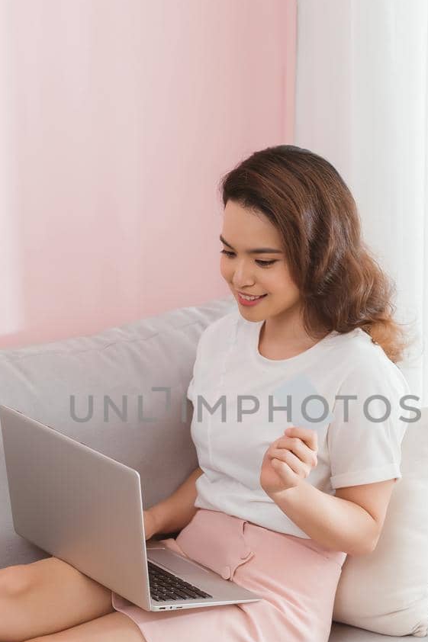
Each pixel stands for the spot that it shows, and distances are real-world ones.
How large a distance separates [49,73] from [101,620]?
113 centimetres

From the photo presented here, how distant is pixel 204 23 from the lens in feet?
8.58

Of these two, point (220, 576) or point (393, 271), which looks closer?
point (220, 576)

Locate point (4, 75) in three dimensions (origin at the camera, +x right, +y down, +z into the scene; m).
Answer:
(-0.40, -0.47, 2.36)

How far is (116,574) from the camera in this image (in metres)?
1.75

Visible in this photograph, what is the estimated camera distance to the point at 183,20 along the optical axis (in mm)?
2578

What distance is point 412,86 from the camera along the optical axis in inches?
94.0

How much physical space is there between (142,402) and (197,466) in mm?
169

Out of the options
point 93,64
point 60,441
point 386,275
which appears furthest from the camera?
point 93,64

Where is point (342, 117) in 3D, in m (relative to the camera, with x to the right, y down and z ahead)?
(0.27, -0.43, 2.55)

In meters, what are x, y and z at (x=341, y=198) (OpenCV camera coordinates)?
(0.21, -0.20, 1.95)

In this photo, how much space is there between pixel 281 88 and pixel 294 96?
38 millimetres

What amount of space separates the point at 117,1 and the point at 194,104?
275mm

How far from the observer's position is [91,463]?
5.45 ft

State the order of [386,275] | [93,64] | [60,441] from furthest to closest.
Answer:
1. [93,64]
2. [386,275]
3. [60,441]

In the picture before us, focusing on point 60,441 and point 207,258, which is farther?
point 207,258

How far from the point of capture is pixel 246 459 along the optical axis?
6.45 feet

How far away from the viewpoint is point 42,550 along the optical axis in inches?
80.7

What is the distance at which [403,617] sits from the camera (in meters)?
1.95

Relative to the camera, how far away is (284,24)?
273 centimetres

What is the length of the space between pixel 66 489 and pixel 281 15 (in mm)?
1390

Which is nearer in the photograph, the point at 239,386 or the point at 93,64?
the point at 239,386

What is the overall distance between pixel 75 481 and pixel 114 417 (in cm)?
40
